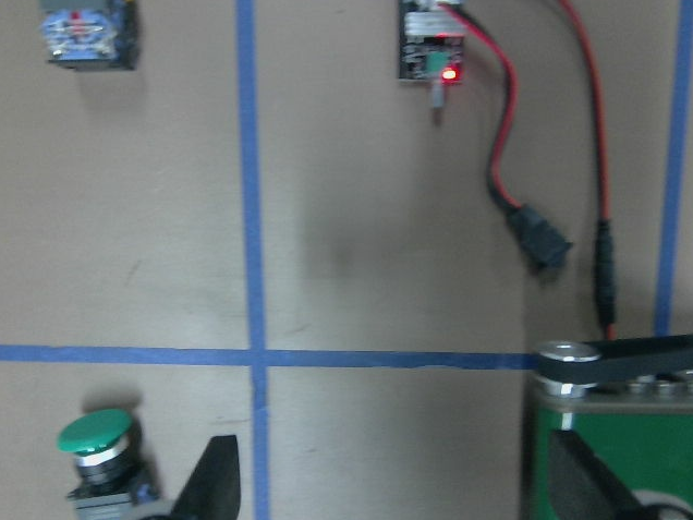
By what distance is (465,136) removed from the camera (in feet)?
0.867

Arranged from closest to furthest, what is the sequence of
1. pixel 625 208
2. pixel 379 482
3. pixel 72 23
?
pixel 72 23, pixel 625 208, pixel 379 482

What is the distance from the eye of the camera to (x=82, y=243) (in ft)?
0.886

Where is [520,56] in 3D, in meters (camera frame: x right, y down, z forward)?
(0.089, -0.104, 0.258)

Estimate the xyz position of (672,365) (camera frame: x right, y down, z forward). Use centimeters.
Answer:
(17.3, 5.6, 26.6)

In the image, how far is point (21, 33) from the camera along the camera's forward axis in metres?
0.253

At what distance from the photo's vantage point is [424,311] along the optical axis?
0.916 feet

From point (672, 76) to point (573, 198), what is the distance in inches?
3.14

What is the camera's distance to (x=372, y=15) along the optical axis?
254 millimetres

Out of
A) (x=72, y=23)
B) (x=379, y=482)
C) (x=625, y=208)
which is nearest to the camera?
(x=72, y=23)

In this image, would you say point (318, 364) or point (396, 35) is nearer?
point (396, 35)

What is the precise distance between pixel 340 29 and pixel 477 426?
22.9cm

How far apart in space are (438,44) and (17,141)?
0.222 meters

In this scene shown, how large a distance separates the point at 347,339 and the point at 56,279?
0.161m

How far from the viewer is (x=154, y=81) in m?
0.258

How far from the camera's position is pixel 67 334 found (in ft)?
0.911

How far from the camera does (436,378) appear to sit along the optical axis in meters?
0.285

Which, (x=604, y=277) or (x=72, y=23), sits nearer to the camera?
(x=72, y=23)

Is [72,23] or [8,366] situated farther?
[8,366]

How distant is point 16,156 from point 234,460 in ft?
0.708

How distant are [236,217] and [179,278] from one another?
4.6 cm

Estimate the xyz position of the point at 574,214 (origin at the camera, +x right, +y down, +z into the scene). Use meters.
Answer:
(0.123, -0.025, 0.271)

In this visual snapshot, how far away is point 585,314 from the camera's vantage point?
0.280m
